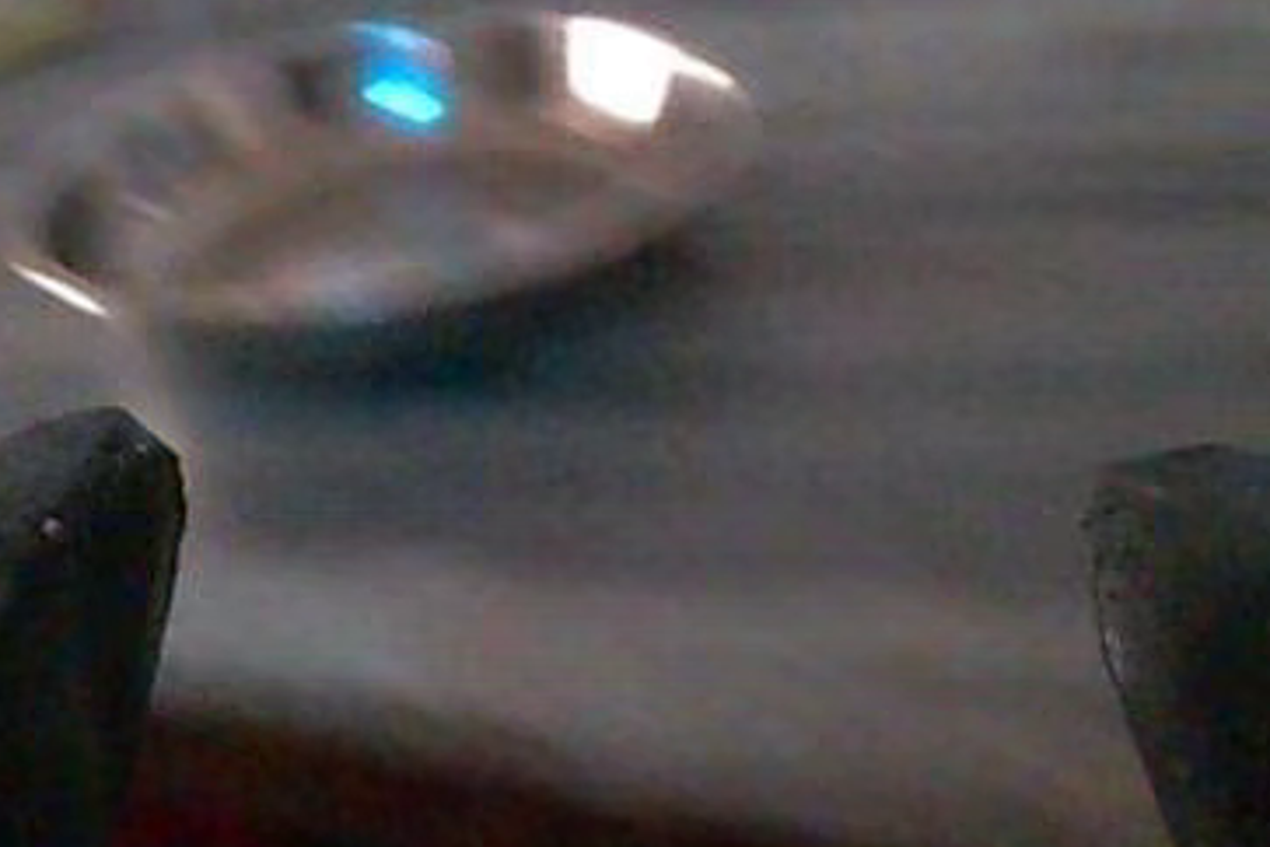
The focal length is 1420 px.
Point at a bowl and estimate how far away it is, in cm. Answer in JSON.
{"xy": [362, 187], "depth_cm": 31.1}
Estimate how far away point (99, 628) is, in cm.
8.4
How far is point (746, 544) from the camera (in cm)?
19.8
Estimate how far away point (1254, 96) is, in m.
0.302
